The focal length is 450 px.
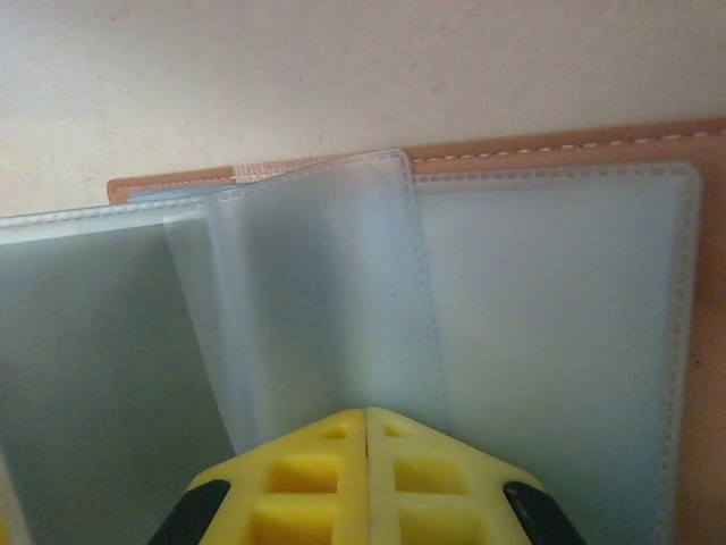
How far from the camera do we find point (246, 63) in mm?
100

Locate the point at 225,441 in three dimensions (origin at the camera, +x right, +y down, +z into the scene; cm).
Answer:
(-3.4, 4.3, 11.2)

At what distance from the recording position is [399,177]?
78mm

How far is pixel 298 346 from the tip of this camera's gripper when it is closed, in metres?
0.023

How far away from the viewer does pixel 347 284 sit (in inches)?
3.42

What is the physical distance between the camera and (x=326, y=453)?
72mm

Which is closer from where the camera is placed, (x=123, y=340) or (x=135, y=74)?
(x=123, y=340)

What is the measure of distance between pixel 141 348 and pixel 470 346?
2.66 inches

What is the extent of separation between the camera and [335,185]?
0.276ft

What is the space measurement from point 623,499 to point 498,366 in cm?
2.8

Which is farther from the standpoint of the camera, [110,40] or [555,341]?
[110,40]

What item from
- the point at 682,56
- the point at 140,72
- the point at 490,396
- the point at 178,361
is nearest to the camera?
the point at 682,56

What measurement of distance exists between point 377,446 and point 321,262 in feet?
0.117

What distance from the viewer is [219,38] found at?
0.103 meters

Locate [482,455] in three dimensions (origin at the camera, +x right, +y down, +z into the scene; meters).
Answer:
(0.020, 0.029, 0.071)

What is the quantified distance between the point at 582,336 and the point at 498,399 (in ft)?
0.062

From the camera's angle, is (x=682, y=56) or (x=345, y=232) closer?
(x=682, y=56)

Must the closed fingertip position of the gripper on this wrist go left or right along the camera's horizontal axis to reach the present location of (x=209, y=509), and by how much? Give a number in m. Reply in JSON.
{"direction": "left", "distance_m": 0.021}

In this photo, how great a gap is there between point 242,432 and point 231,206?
0.057m

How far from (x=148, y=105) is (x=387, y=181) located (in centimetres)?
8.5

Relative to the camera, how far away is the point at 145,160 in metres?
0.132

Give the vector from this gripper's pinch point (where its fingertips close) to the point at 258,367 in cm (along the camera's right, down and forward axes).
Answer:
(-2.5, -1.1, 1.1)

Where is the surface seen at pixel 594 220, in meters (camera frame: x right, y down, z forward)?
(0.035, -0.008, 0.065)

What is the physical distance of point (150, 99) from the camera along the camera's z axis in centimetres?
12.4

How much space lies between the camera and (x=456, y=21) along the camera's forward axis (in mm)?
71

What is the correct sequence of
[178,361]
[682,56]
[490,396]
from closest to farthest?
[682,56], [490,396], [178,361]

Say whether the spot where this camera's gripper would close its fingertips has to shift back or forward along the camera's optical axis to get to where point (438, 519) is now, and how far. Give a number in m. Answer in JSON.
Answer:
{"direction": "back", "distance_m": 0.035}
